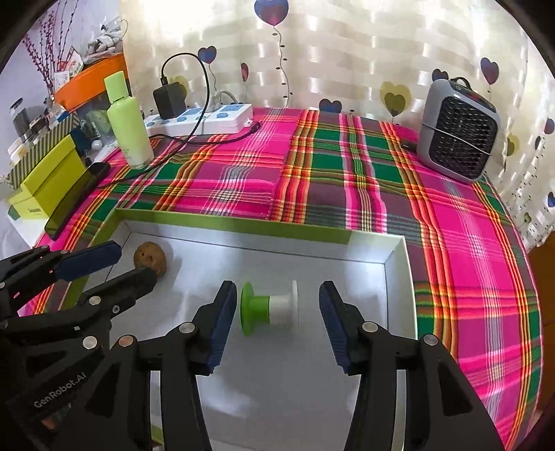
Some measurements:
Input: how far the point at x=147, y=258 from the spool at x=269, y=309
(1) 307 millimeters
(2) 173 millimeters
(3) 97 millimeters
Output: 3
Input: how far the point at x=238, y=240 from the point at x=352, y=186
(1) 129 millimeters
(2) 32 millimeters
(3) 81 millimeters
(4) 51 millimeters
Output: 1
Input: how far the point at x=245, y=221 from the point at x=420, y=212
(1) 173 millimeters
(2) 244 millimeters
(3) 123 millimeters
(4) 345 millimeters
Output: 1
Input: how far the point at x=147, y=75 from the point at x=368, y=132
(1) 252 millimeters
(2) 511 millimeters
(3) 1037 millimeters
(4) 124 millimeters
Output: 2
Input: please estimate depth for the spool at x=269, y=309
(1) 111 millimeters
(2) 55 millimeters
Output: 1
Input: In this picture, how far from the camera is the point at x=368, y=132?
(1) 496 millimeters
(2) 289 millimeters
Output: 2
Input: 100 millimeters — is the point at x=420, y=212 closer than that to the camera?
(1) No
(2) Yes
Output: 1
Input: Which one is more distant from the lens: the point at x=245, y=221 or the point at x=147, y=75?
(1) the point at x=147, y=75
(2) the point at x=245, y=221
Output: 1
